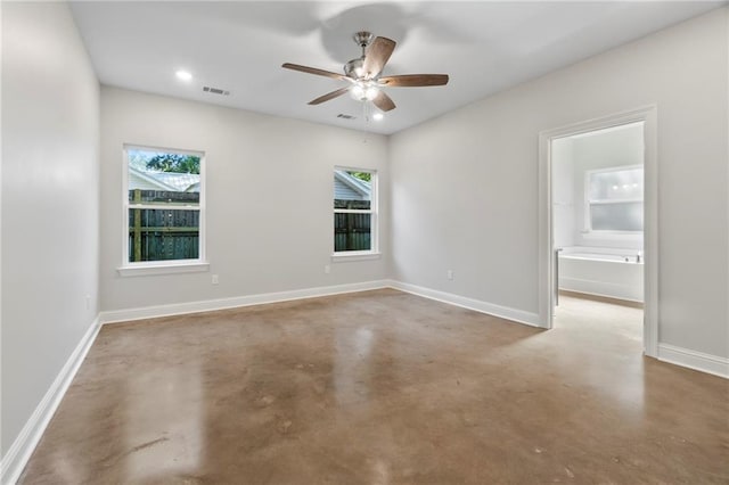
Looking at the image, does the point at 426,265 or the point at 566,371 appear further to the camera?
the point at 426,265

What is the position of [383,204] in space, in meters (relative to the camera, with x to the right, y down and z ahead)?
(0.35, -0.72, 6.23)

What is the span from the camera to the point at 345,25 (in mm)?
2781

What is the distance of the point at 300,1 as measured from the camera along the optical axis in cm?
249

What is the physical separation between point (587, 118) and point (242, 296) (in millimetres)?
4761

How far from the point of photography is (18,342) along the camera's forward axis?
1648mm

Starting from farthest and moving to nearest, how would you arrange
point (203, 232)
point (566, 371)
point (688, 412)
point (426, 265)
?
point (426, 265) > point (203, 232) > point (566, 371) > point (688, 412)

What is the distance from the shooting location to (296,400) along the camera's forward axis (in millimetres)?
2234

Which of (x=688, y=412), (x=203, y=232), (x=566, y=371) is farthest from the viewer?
(x=203, y=232)

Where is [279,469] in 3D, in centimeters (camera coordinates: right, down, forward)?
(-41, 109, 159)

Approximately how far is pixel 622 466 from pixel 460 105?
4272mm

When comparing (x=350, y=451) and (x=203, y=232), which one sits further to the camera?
(x=203, y=232)

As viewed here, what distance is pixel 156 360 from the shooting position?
2.90 meters

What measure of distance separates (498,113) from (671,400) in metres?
3.38

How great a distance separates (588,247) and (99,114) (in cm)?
776

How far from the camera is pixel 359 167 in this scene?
5941 millimetres

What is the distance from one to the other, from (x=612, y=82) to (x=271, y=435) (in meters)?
4.09

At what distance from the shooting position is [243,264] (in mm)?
4844

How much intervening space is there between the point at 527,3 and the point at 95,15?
3400 mm

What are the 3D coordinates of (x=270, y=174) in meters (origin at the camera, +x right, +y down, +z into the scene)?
(-1.43, -1.03, 5.05)

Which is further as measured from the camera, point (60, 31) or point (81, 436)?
point (60, 31)

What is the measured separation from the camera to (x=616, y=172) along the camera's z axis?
585cm

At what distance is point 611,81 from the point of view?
3.16 m
